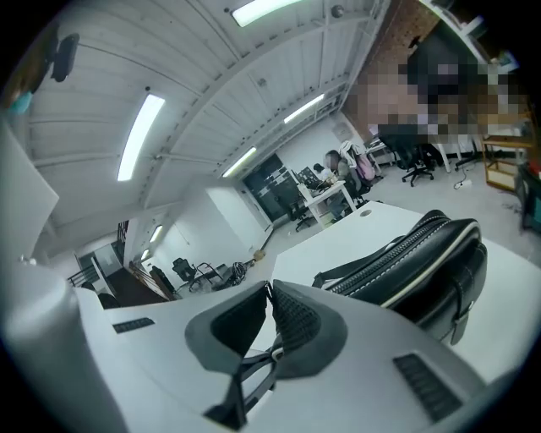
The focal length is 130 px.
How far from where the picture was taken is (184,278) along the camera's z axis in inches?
129.29

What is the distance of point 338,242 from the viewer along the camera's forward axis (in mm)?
475

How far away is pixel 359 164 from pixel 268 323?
7.486ft

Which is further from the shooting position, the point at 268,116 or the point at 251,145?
the point at 251,145

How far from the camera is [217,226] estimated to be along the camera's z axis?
10.832 ft

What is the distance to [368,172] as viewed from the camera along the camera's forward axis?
1.634 metres

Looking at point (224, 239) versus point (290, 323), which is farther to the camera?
point (224, 239)

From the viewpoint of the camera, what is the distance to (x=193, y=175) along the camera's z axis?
3.049 metres

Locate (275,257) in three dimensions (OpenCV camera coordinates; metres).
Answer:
(0.119, 0.840, 2.769)

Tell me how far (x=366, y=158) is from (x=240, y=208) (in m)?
3.525

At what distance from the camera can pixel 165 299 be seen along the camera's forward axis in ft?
10.290

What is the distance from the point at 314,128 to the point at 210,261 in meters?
5.740

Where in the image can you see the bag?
(423, 262)

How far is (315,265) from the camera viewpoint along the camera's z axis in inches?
17.51

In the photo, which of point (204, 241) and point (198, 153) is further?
point (204, 241)

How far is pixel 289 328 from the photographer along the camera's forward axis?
8.4 centimetres

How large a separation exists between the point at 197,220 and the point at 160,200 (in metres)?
1.181

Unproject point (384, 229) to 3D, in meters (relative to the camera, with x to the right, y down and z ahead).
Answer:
(0.381, 0.032, 0.340)
